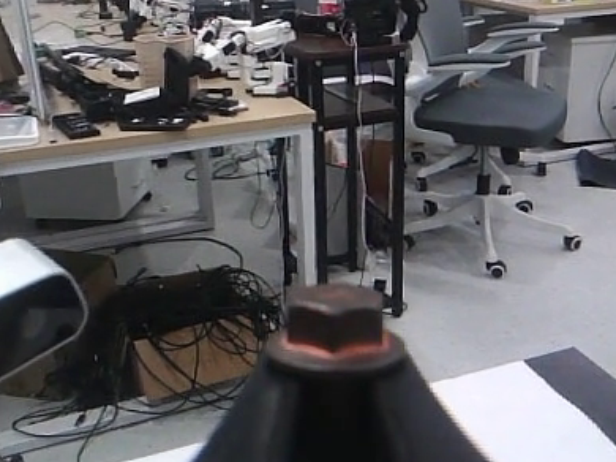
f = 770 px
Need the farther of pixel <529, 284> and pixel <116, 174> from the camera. pixel <116, 174>
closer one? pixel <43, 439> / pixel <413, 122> pixel <43, 439>
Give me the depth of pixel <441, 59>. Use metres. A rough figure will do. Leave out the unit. 2.5
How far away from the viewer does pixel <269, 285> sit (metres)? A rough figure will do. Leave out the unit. 2.5
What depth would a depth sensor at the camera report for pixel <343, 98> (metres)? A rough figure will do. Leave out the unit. 2.1
